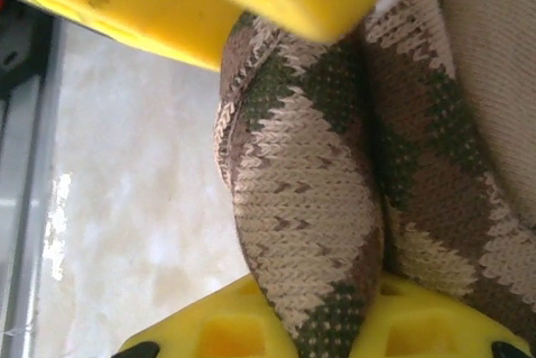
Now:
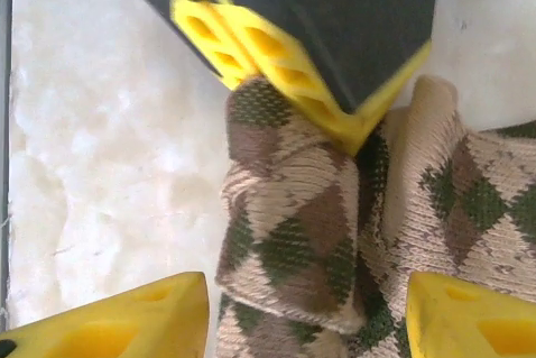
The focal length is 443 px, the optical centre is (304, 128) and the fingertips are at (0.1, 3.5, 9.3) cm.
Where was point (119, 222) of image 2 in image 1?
[111, 323]
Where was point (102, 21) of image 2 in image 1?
[116, 103]
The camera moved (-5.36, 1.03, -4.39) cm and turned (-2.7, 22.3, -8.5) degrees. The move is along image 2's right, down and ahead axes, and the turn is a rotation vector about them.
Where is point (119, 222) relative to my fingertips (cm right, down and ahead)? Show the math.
In image 1: (111, 323)
Lens distortion: small
With the camera's turn undone = (111, 323) rotated by (2.7, -22.3, 8.5) degrees = (-182, 303)
Shift in x = -182 - 119 = -301 px
Pixels from centre = -182 - 304 = -486 px
Depth = (focal length × move right - pixels from centre × move ahead) / shift = (443 × (-5.36) - (-486) × (-4.39)) / (-301) = (-2374.48 - 2133.54) / (-301) = -4508.02 / (-301) = 15.0 cm
Right of the camera = (x - centre x) × depth / focal length = (119 - 304) × 15.0 / 443 = -6.3 cm
Down from the camera = (y - centre y) × depth / focal length = (222 - 128) × 15.0 / 443 = 3.2 cm
From the fingertips = (right, down, depth) - fingertips = (-6.3, 3.2, 15.0) - (0.1, 3.5, 9.3) = (-6.4, -0.3, 5.7) cm
Would closing now pinch that exact spot? no
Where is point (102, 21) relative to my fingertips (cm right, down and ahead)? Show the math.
In image 1: (116, 103)
Lens distortion: small
With the camera's turn undone = (116, 103) rotated by (2.7, -22.3, 8.5) degrees = (-135, 19)
Shift in x = -135 - 102 = -237 px
Pixels from centre = -135 - 304 = -439 px
Depth = (focal length × move right - pixels from centre × move ahead) / shift = (443 × (-5.36) - (-439) × (-4.39)) / (-237) = (-2374.48 - 1927.21) / (-237) = -4301.69 / (-237) = 18.2 cm
Right of the camera = (x - centre x) × depth / focal length = (102 - 304) × 18.2 / 443 = -8.3 cm
Down from the camera = (y - centre y) × depth / focal length = (21 - 128) × 18.2 / 443 = -4.4 cm
From the fingertips = (right, down, depth) - fingertips = (-8.3, -4.4, 18.2) - (0.1, 3.5, 9.3) = (-8.4, -7.9, 8.9) cm
Would closing now pinch that exact spot? no
